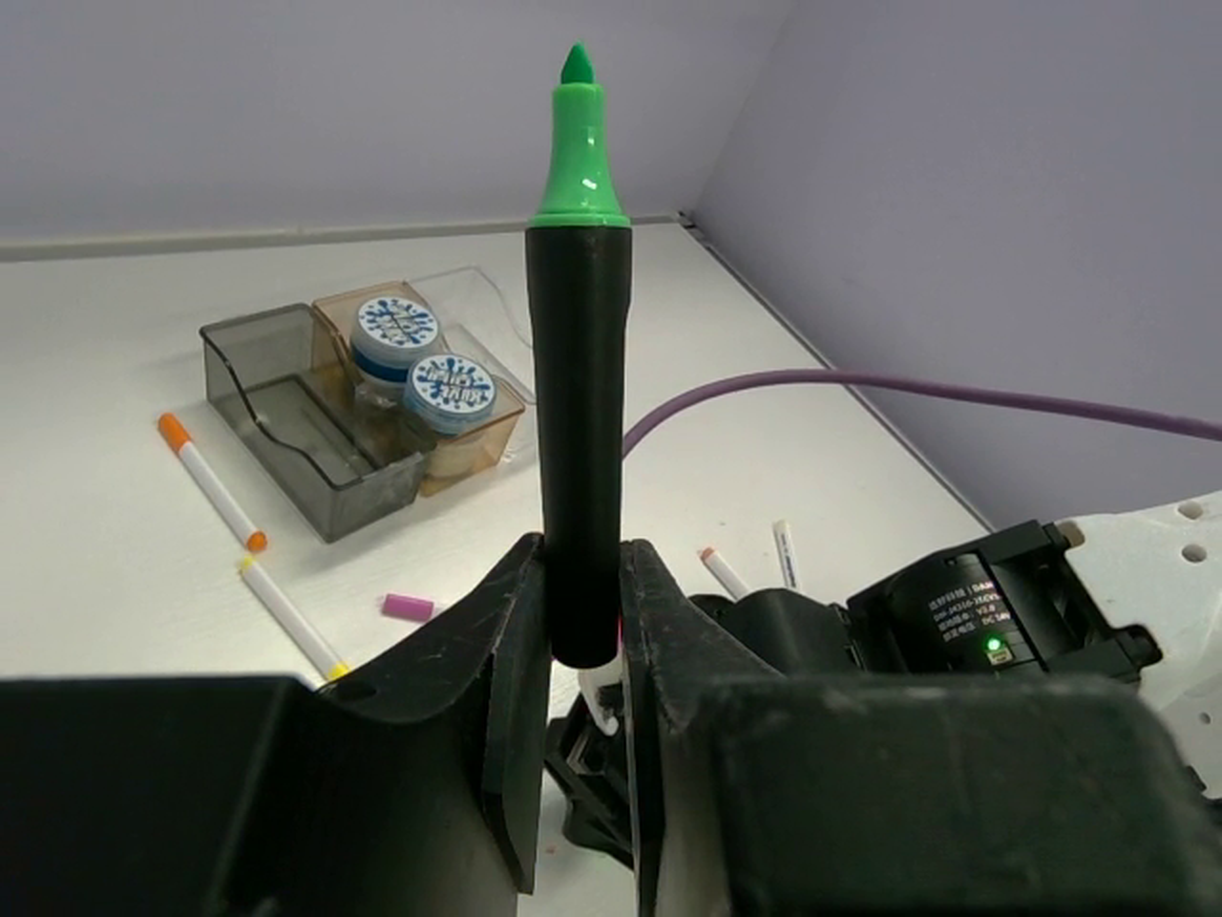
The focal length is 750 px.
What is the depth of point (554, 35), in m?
0.719
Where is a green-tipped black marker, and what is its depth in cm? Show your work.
Location: (579, 237)
Opposite edges: (535, 356), (623, 356)
Span in pixels = 623 - 535 = 88 px
Actual span: about 1.3 cm
Distance = focal length * actual span / span in pixels = 750 * 1.3 / 88 = 11.1 cm
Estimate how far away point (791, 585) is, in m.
0.620
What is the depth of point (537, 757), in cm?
11.2
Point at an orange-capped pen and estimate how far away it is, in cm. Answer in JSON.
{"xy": [172, 428], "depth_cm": 50.0}
